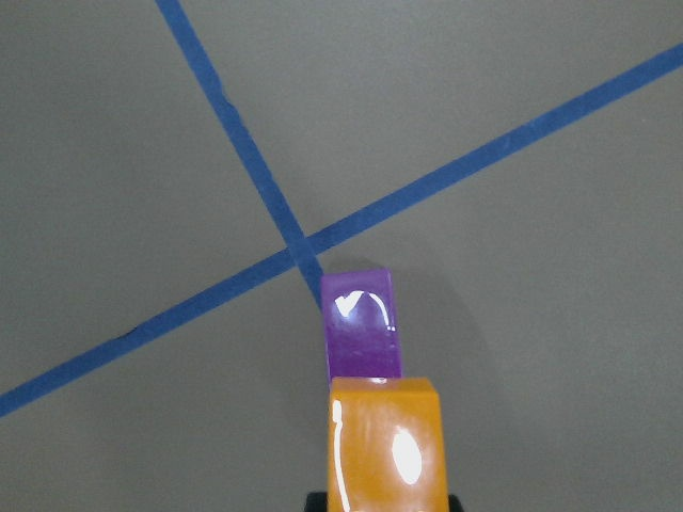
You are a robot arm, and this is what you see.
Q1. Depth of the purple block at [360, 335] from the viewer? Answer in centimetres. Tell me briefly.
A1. Estimated at 20.8cm.

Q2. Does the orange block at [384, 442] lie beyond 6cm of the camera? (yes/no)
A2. Yes

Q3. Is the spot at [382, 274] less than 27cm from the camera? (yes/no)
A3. Yes

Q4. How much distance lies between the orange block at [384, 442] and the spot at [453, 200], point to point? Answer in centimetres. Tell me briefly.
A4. ~12.8cm

